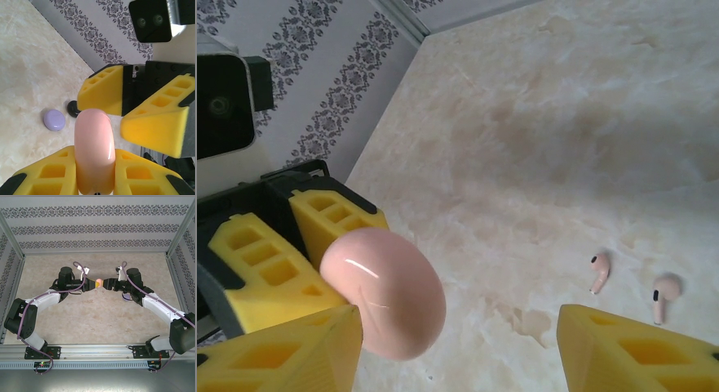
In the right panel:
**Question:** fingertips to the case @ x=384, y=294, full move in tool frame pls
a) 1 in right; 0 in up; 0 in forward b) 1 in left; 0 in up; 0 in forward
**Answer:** b) 1 in left; 0 in up; 0 in forward

